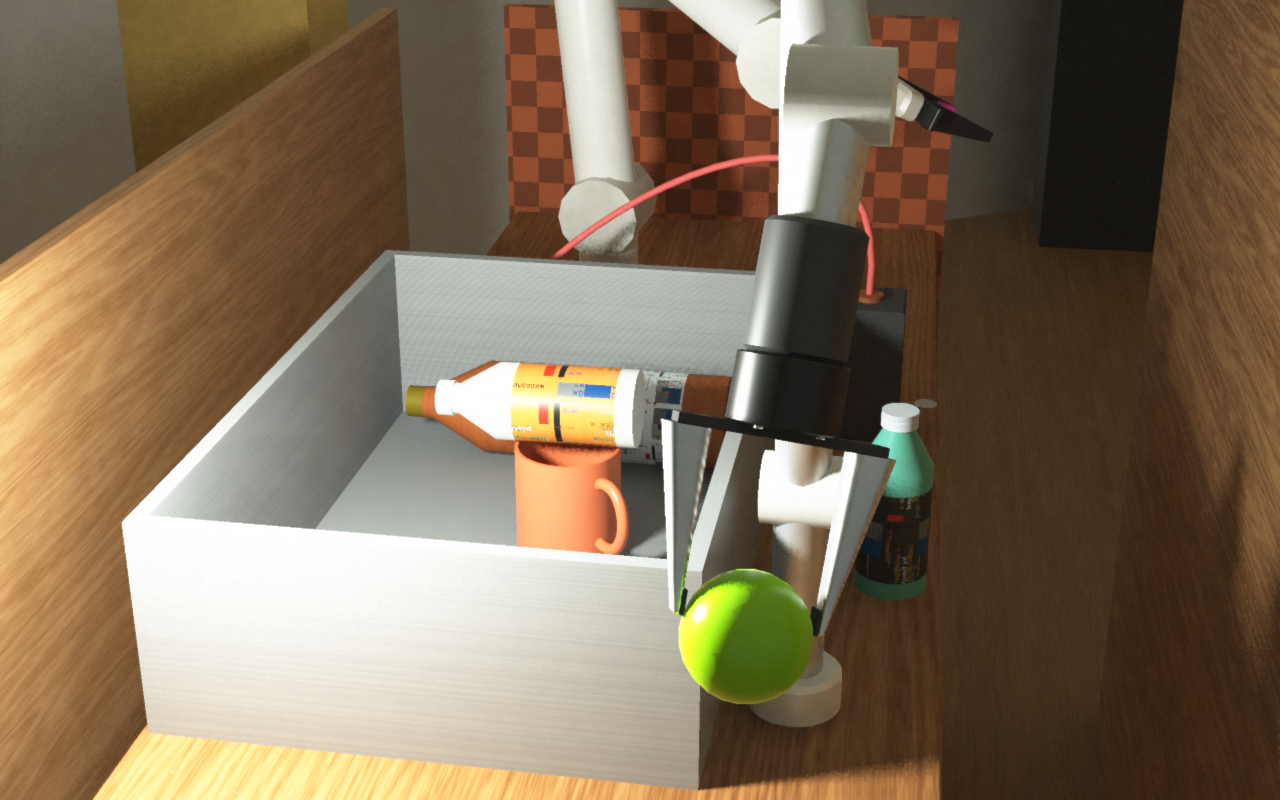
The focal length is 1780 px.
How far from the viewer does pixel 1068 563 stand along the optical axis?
309.4 centimetres

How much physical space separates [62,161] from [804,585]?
299.9 centimetres

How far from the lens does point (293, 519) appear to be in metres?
1.51

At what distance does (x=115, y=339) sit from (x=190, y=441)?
0.686 ft

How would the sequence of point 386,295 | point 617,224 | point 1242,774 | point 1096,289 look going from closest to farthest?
point 1242,774, point 386,295, point 617,224, point 1096,289

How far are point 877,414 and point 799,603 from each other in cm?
81.3

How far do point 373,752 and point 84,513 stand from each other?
43.4 centimetres

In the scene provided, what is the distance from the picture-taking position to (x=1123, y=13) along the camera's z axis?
14.571 ft

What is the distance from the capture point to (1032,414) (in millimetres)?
3689

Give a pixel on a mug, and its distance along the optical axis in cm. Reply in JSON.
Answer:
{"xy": [570, 498], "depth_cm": 146.8}

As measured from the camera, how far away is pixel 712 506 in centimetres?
123.9

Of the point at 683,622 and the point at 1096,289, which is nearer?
the point at 683,622

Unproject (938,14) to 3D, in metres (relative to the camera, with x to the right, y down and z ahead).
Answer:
(0.784, -1.012, 4.670)

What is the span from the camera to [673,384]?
5.425 ft

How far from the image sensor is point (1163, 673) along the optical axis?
208.1 cm

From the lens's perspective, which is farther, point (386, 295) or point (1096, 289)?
point (1096, 289)

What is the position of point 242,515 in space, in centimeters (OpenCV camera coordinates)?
(-31.2, 9.1, 139.8)

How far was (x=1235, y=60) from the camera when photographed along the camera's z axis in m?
1.86
